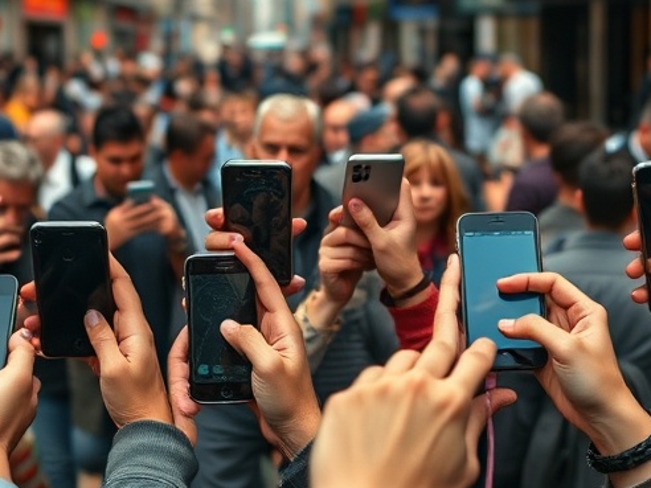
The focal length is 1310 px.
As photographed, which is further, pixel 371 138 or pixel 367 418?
pixel 371 138

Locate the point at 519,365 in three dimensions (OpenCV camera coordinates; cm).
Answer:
(30, 19, 206)

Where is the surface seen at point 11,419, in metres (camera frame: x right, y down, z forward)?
(-0.44, 0.25, 1.80)

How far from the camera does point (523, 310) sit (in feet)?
6.89

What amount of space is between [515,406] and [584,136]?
5.26 feet

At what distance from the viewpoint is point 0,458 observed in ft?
5.73

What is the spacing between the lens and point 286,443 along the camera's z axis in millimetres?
2050

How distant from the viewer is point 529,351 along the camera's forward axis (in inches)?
81.3

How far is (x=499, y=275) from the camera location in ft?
7.08

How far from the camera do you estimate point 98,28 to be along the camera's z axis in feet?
150

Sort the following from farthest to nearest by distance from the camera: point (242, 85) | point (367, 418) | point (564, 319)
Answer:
point (242, 85), point (564, 319), point (367, 418)

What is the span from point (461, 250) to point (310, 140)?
3.32 m

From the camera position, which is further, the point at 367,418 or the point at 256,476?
the point at 256,476

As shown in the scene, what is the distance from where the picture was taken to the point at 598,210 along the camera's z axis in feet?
15.0

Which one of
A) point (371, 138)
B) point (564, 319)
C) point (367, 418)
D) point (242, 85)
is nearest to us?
point (367, 418)

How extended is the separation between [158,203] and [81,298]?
8.20 ft

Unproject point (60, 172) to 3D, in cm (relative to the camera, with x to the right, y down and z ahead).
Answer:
(-185, -50, 902)

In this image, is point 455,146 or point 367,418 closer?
point 367,418

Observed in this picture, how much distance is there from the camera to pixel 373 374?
1.52 metres

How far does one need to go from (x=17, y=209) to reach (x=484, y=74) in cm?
1337

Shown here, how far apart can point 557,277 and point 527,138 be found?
6.19 metres

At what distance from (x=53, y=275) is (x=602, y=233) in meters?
2.74

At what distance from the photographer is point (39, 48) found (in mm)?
33544
